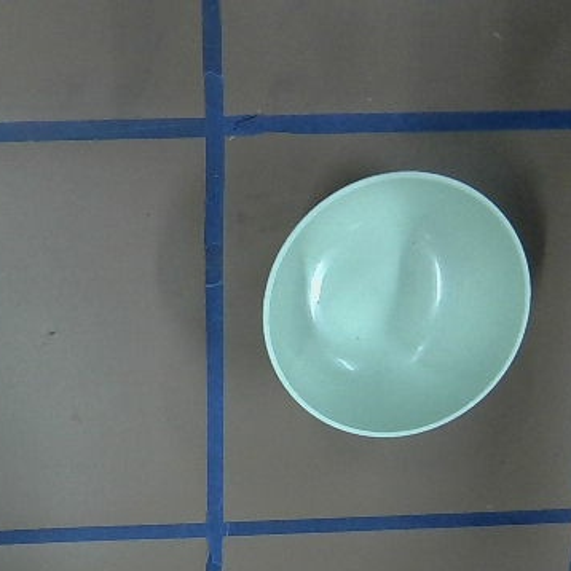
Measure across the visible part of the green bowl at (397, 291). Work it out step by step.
True size ≈ 13.5 cm
Edges: (299, 402), (495, 206)
Size in the image = √((495 − 299)² + (402 − 206)²) = 277 px
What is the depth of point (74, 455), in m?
0.449
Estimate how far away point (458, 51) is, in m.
0.388
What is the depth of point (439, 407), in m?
0.398
